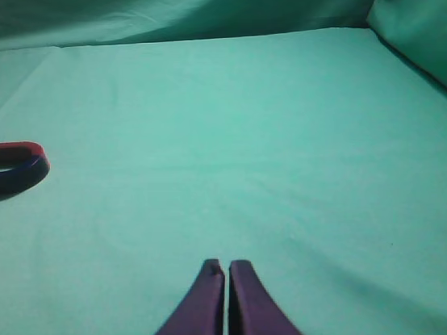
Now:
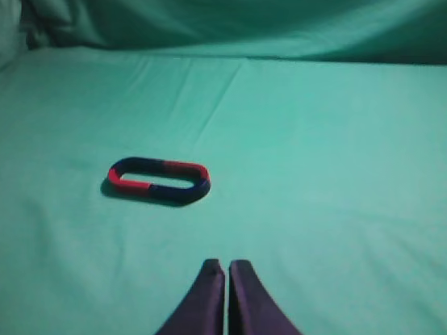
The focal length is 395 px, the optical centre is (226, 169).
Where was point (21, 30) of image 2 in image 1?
out of view
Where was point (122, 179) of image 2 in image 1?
out of view
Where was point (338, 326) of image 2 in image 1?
hidden
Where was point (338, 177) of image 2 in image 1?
[178, 139]
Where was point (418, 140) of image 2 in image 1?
[260, 93]
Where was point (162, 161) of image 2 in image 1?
out of view
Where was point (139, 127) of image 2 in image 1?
out of view
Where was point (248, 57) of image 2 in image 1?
[60, 46]
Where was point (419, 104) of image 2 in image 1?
[255, 65]
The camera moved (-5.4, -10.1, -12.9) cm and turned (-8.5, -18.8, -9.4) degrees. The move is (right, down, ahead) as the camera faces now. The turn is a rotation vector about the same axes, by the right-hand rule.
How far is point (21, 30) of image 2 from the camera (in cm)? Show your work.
Same point in image 1: out of view, so can't triangulate
Depth: about 90.9 cm
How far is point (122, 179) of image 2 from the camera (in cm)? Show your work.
Same point in image 1: out of view, so can't triangulate
Depth: about 56.7 cm
